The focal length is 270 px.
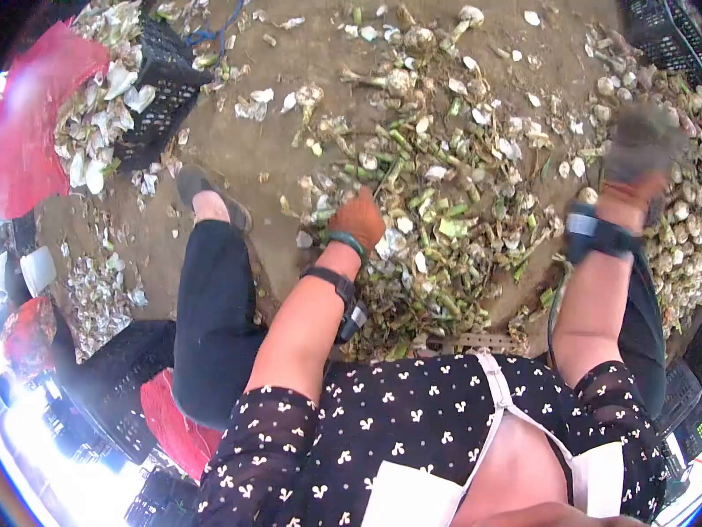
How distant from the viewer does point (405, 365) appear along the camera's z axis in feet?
0.743

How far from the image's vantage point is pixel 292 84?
0.426m

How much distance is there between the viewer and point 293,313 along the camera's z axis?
0.276 meters

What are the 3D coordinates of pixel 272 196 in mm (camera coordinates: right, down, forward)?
(-159, -134, 518)

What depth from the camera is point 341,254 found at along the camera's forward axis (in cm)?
38.1

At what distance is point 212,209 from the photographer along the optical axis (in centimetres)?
46.8

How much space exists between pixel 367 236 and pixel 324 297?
0.443 feet

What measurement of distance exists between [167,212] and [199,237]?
27.4 centimetres

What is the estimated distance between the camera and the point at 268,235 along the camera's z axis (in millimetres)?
570

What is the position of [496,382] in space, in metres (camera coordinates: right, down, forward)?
(0.118, 0.099, 0.183)

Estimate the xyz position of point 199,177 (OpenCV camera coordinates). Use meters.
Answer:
(-0.359, -0.197, 0.538)

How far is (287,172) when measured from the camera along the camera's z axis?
0.493 meters

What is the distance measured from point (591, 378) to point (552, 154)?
422 millimetres

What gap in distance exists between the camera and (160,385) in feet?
1.287

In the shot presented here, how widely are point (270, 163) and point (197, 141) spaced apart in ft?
0.711

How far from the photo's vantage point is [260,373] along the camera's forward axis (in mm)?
237
